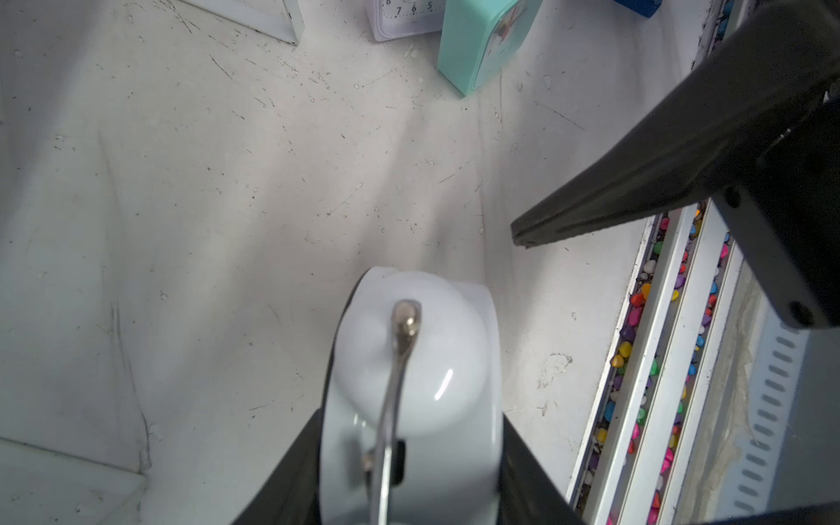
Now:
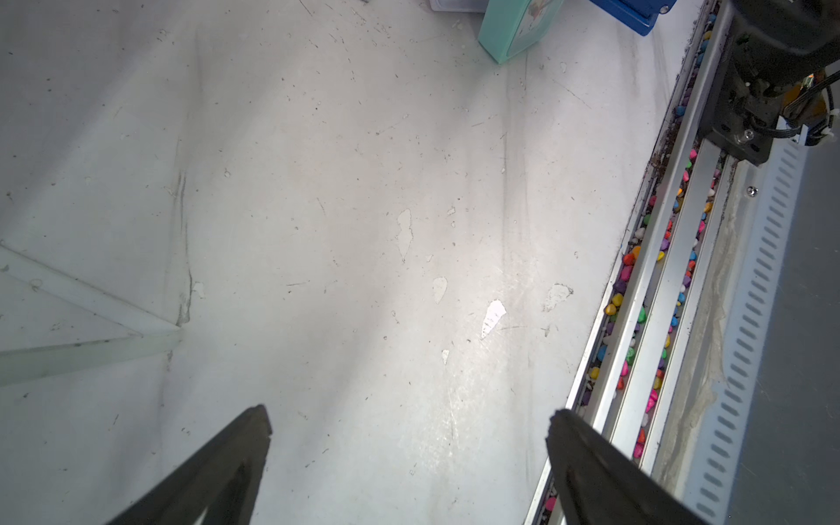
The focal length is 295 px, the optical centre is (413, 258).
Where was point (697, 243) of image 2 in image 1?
[719, 272]
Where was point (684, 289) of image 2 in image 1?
[703, 330]
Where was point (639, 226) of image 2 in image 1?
[649, 258]
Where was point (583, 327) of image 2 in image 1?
[586, 397]
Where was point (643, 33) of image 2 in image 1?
[648, 13]
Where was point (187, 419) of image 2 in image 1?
out of view
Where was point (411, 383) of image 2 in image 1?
hidden
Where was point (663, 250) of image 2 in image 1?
[678, 288]
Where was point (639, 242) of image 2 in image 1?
[649, 278]
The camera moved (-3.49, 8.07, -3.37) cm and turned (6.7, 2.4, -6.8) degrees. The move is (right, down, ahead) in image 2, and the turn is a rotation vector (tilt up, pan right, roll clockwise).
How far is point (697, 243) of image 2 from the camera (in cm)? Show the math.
In image 1: (719, 272)
Lens distortion: small
With the camera's turn undone = (719, 272) rotated by (-6.7, -2.4, 6.8) degrees = (694, 340)
Disparity in y = 340 - 243 = 97 px
Pixels from centre = 340 - 258 = 82 px
Depth = (focal length * move down - pixels from centre * move ahead) / disparity = (295 * 8.07 - 82 * (-3.37)) / 97 = (2380.65 - (-276.34)) / 97 = 2656.99 / 97 = 27.4 cm
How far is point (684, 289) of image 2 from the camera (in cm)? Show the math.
In image 1: (703, 330)
Lens distortion: small
With the camera's turn undone = (703, 330) rotated by (-6.7, -2.4, 6.8) degrees = (679, 398)
Disparity in y = 398 - 289 = 109 px
Pixels from centre = 398 - 258 = 140 px
Depth = (focal length * move down - pixels from centre * move ahead) / disparity = (295 * 8.07 - 140 * (-3.37)) / 109 = (2380.65 - (-471.8)) / 109 = 2852.45 / 109 = 26.2 cm
